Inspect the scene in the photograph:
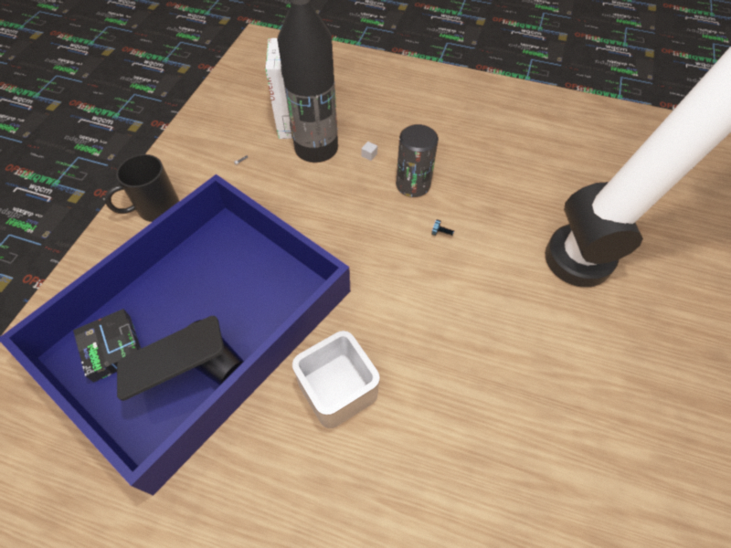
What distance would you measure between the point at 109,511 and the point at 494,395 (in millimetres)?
541

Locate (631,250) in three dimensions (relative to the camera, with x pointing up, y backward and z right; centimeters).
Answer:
(3.5, -75.3, 40.2)

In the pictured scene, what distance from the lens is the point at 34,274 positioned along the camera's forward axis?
1550mm

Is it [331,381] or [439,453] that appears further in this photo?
[331,381]

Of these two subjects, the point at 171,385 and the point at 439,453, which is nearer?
the point at 439,453

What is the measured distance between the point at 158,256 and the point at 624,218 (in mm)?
729

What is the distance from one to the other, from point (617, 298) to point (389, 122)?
55.0cm

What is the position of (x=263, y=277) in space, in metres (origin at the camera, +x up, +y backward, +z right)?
(-0.005, -0.830, -0.169)

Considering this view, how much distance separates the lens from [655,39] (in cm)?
220.7

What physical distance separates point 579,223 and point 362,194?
38.0cm

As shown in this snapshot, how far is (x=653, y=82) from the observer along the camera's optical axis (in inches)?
80.68

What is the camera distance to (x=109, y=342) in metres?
0.736

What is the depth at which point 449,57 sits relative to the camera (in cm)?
213.8

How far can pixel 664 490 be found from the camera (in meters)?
0.658

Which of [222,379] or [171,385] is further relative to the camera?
[171,385]

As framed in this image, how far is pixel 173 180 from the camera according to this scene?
3.111 feet

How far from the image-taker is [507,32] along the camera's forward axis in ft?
7.330

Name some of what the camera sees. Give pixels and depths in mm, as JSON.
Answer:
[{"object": "can", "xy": [416, 160], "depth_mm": 842}, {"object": "box", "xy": [105, 343], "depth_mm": 735}, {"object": "mug", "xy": [147, 194], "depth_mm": 836}, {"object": "bin", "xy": [336, 379], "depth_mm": 736}]
